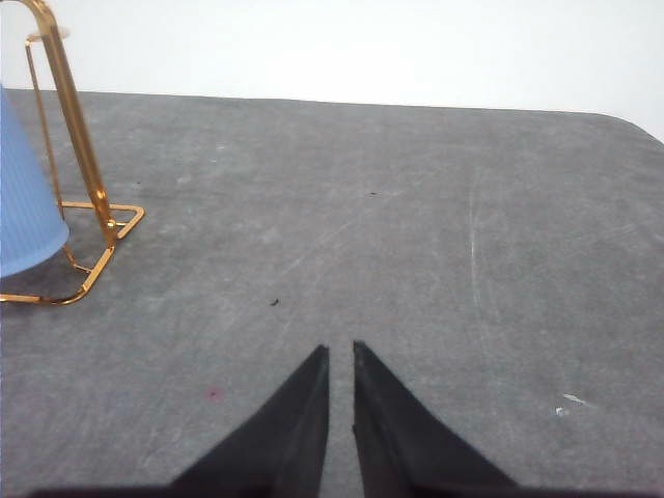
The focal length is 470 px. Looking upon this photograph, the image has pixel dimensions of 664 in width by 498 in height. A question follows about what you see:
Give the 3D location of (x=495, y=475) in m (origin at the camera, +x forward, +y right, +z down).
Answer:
(0.069, 0.023, 0.034)

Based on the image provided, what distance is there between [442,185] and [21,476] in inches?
15.58

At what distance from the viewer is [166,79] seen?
2.226 feet

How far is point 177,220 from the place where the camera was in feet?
1.295

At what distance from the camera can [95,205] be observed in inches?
13.00

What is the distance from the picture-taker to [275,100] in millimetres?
687

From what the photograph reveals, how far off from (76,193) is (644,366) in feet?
1.512

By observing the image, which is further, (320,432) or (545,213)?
(545,213)

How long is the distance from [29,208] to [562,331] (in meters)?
0.327

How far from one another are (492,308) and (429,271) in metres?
0.054

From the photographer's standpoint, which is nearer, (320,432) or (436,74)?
(320,432)

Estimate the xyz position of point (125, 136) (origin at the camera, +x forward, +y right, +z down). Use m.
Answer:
(0.545, -0.250, -0.129)

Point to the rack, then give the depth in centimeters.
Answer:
(78, 156), 31.0 centimeters

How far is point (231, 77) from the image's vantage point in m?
0.674

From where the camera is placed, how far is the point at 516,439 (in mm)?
234

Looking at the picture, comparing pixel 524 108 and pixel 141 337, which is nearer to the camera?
pixel 141 337

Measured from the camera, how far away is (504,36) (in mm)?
634

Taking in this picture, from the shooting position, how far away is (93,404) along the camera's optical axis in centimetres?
24.1
